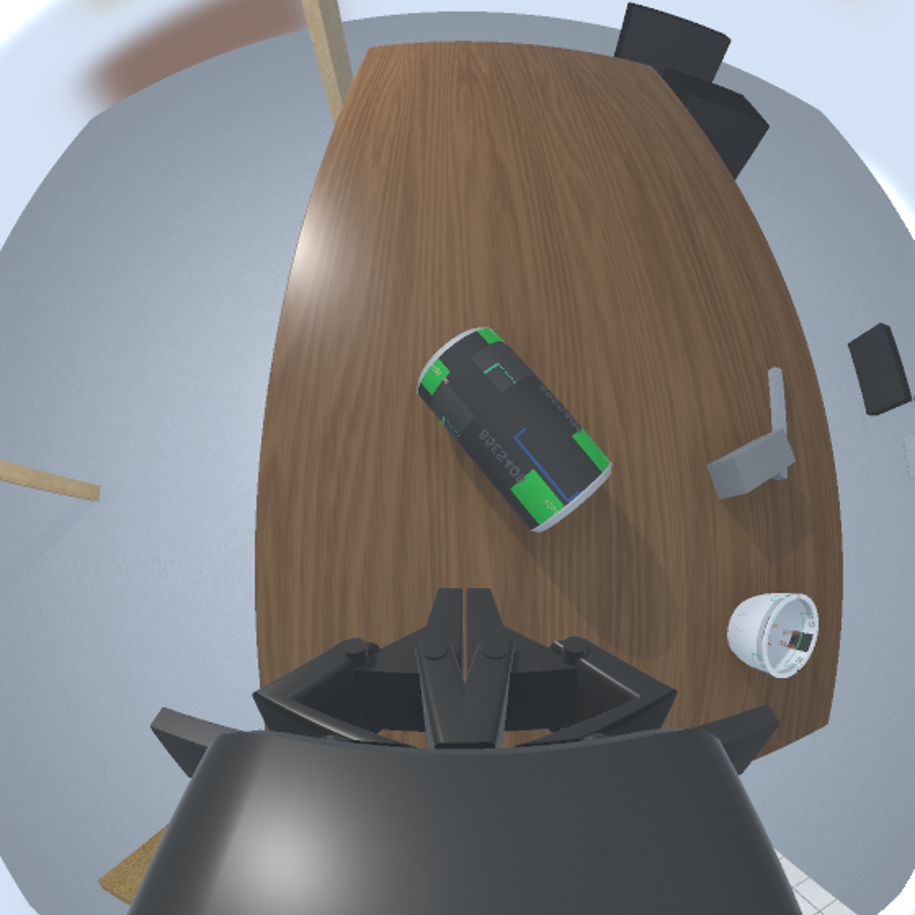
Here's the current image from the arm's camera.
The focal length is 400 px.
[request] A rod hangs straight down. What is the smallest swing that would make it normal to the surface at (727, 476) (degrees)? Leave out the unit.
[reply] 90
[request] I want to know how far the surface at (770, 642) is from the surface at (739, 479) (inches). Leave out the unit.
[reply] 6
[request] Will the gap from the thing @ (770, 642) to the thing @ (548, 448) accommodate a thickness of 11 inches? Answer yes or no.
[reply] no
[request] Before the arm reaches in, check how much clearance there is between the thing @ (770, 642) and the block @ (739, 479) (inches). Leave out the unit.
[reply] 3
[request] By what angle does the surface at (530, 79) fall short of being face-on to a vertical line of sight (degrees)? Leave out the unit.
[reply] 0
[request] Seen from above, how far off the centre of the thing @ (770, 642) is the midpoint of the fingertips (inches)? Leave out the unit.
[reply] 10
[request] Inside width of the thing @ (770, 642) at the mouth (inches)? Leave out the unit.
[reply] 2
